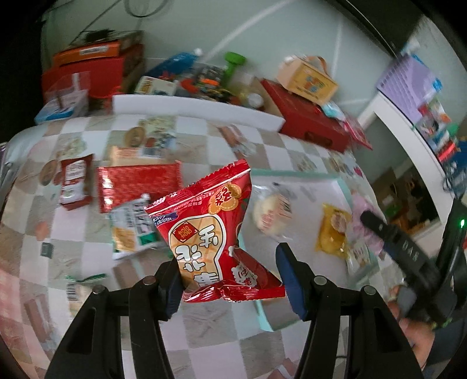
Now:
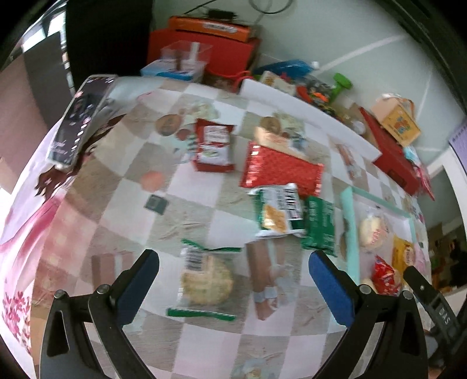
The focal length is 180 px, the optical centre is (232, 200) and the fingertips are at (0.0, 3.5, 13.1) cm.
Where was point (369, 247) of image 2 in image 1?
[267, 231]
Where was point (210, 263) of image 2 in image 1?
[82, 293]
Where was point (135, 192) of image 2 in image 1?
[33, 244]
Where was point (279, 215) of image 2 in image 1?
[127, 234]
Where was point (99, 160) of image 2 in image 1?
[7, 226]
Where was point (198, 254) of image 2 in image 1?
[72, 287]
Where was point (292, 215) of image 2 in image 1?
[142, 229]
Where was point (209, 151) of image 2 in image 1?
[67, 191]
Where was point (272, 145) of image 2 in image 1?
[121, 161]
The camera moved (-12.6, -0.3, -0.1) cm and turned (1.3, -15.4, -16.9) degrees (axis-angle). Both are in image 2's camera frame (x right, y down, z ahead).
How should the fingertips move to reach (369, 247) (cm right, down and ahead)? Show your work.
Same point in image 1: (267, 231)
Lens distortion: too large to triangulate
Estimated depth: about 21.8 cm
Right of the camera: about 22.0 cm
Down from the camera: about 7.6 cm
Offset = (right, down, depth) - fingertips = (22.0, 7.6, 21.8) - (0.0, 3.5, 13.1) = (22.0, 4.1, 8.7) cm
Between the fingers? no
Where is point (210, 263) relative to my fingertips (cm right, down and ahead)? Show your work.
Same point in image 1: (82, 293)
Lens distortion: too large to triangulate
Estimated depth: about 16.3 cm
Right of the camera: about -2.1 cm
Down from the camera: about 6.0 cm
Offset = (right, down, depth) - fingertips = (-2.1, 6.0, 16.3) - (0.0, 3.5, 13.1) = (-2.1, 2.5, 3.2) cm
Between the fingers? no
